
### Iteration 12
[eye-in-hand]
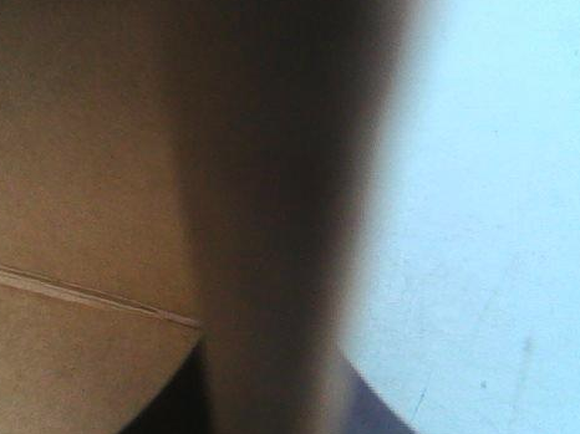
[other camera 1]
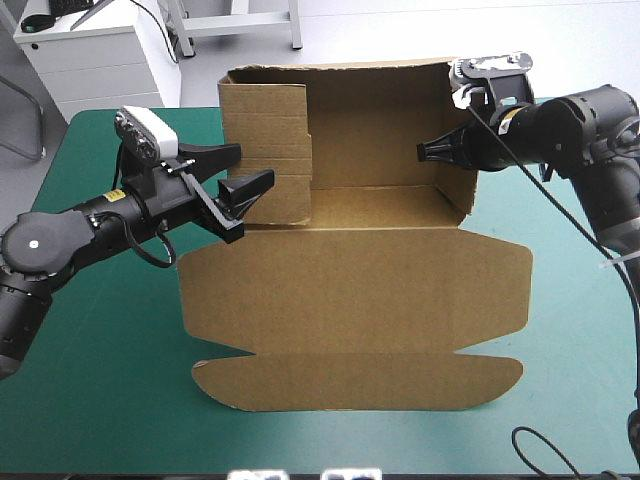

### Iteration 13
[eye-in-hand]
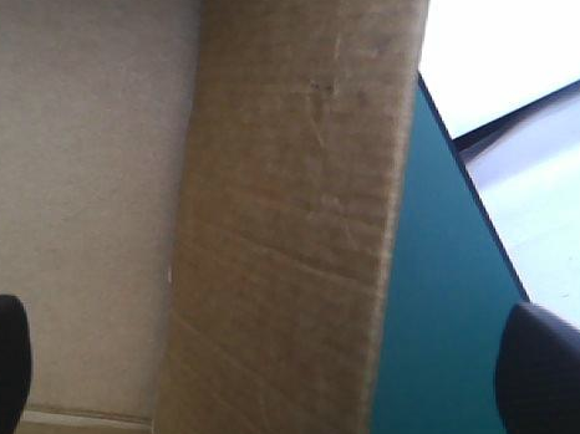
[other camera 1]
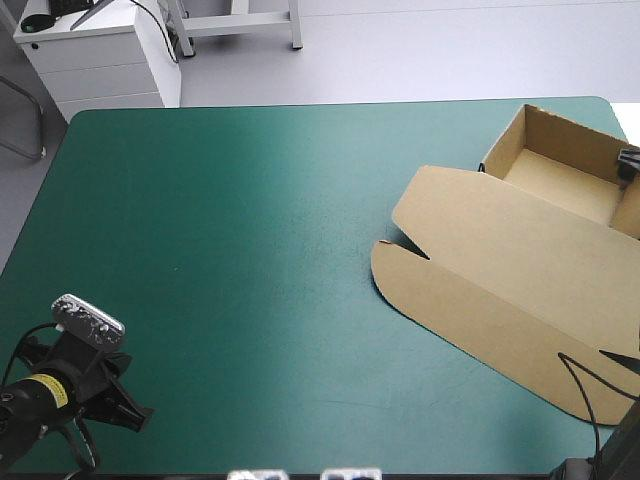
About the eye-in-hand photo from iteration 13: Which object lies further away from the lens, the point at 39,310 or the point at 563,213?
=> point at 563,213
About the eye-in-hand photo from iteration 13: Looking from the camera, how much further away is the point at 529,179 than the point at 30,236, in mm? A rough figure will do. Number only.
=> 67
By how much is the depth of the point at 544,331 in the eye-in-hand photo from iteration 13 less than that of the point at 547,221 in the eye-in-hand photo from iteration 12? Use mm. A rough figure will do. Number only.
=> 314
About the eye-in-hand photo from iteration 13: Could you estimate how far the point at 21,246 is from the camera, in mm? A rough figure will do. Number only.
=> 229
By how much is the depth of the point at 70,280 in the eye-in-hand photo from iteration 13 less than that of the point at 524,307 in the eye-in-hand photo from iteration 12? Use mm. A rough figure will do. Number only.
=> 177
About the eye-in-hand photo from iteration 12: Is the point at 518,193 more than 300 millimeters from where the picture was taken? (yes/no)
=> Yes
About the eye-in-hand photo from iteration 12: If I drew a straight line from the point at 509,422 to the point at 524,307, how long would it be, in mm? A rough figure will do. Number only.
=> 70
